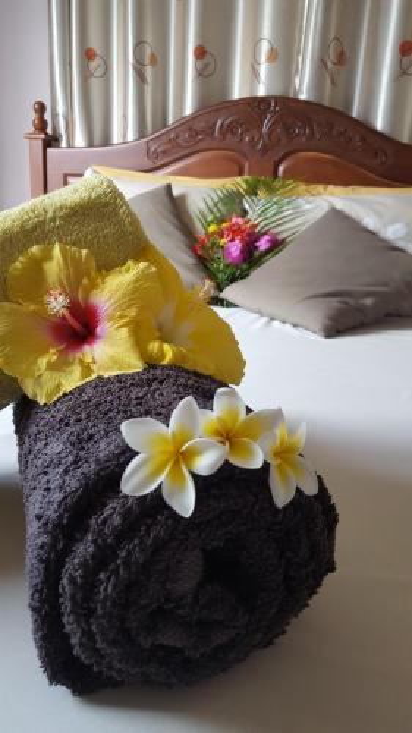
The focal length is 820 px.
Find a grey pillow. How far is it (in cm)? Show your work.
Position in the image: (169, 232)
Edges: (145, 191), (198, 283)
Size in pixels = sqrt((198 - 145)^2 + (283 - 191)^2) = 106 px
Real size: about 28.1 cm
Depth = focal length * real size / size in pixels = 820 * 28.1 / 106 = 217.4 cm
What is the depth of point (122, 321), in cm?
112.9
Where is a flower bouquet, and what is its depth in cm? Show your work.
Position in the image: (245, 227)
Edges: (206, 269), (291, 181)
Size in pixels = sqrt((291 - 206)^2 + (269 - 181)^2) = 122 px
Real size: about 32.3 cm
Depth = focal length * real size / size in pixels = 820 * 32.3 / 122 = 217.1 cm
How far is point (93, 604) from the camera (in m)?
0.989
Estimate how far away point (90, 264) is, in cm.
116.2
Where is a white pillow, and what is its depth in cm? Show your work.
Position in the image: (153, 181)
Edges: (87, 169), (203, 200)
Size in pixels = sqrt((203 - 87)^2 + (200 - 169)^2) = 120 px
Real size: about 33.7 cm
Depth = focal length * real size / size in pixels = 820 * 33.7 / 120 = 230.3 cm
